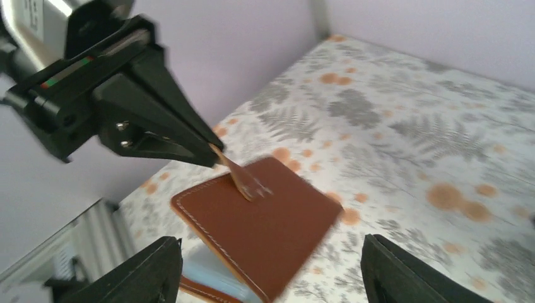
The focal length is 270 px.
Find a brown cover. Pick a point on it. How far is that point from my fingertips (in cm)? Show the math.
Where the fingertips would meet: pixel (274, 250), depth ~ 9.5 cm
Brown cover: pixel (262, 231), depth ~ 15.6 cm
Forward = object depth - fingertip depth = 15.6 - 9.5 = 6.1 cm
Right of the fingertips ~ -0.5 cm
Down from the fingertips ~ 1.1 cm
Distance = sqrt(forward**2 + right**2 + down**2) = sqrt(6.1**2 + (-0.5)**2 + 1.1**2) = 6.2 cm
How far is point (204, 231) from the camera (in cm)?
14.5
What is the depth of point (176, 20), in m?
0.535
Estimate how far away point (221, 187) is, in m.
0.170
